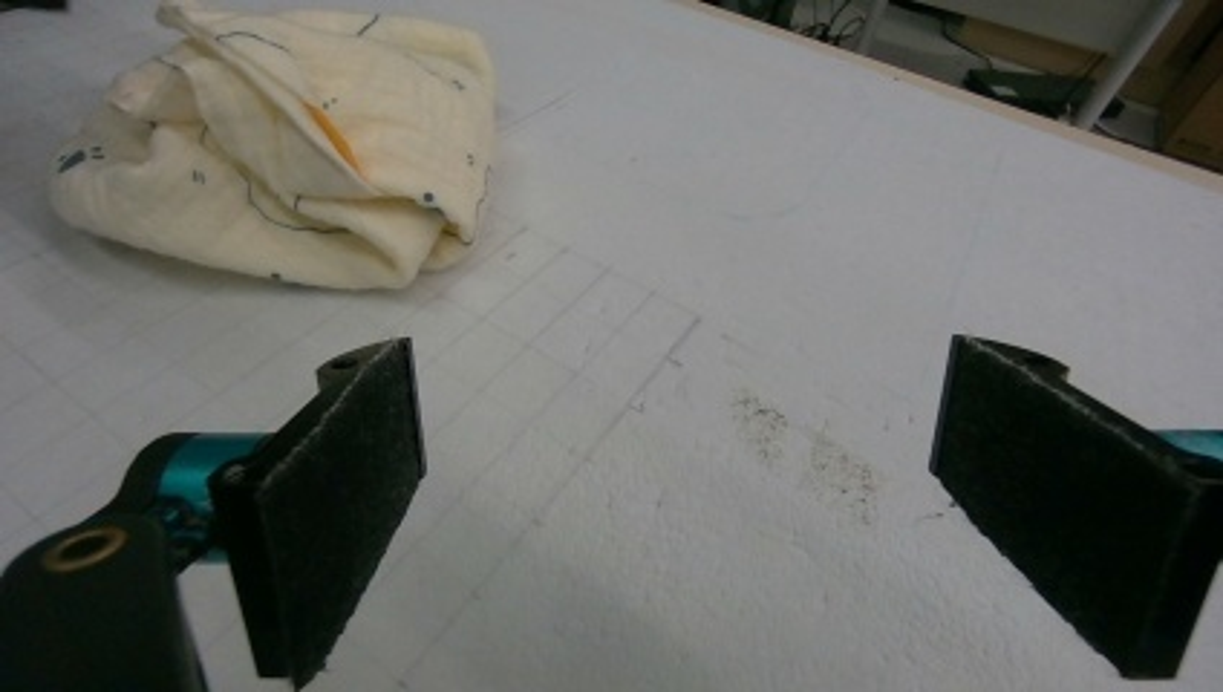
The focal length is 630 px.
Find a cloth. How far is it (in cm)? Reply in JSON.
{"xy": [289, 142], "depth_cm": 18.9}
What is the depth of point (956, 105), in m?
0.363
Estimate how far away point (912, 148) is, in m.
0.323
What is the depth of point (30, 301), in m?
0.197
